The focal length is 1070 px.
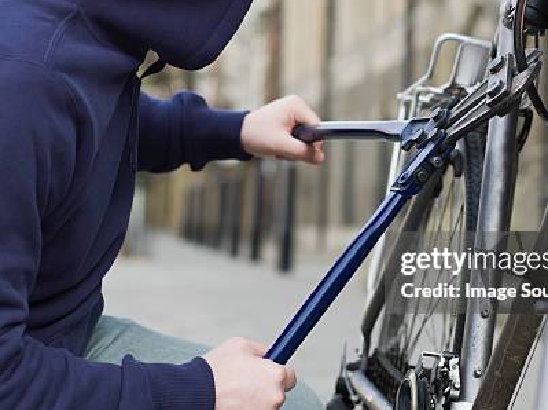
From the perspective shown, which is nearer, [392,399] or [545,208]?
[545,208]

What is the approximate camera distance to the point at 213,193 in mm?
25928

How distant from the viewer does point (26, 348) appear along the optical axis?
128 cm

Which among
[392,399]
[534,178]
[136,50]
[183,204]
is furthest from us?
[183,204]

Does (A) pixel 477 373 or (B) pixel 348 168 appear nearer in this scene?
(A) pixel 477 373

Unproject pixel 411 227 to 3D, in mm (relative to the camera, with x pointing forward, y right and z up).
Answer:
(2167, 280, -46)

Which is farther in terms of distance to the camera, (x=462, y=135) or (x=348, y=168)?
(x=348, y=168)

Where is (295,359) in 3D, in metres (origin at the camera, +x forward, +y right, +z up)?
(4.70, 0.10, -0.68)

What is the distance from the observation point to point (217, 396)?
1377mm

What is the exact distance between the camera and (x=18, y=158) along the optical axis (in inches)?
49.1

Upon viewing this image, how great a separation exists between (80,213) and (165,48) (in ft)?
0.83

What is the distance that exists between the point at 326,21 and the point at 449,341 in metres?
21.9

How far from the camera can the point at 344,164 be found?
809 inches

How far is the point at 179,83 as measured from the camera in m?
20.8

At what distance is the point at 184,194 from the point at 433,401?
38.8m

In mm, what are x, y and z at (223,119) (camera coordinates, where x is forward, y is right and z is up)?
(2148, -102, 173)

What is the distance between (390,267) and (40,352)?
3.25ft

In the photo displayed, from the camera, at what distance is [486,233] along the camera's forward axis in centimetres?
168

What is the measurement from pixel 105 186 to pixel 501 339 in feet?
1.91

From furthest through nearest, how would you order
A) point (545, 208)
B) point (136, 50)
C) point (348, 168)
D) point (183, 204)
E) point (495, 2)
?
point (183, 204), point (348, 168), point (495, 2), point (136, 50), point (545, 208)

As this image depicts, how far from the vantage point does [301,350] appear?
4.90 meters

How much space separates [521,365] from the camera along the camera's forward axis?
4.63 ft

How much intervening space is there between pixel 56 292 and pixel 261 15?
90.9 feet
